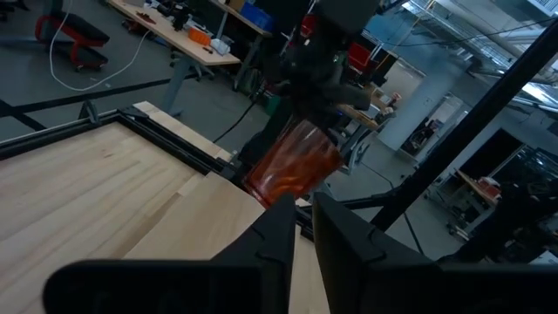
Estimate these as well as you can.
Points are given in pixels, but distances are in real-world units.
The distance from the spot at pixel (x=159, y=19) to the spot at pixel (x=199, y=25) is 39 cm.
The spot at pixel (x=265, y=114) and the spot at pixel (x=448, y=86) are 343 cm apart.
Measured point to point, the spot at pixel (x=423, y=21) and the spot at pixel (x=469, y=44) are 86 cm apart.
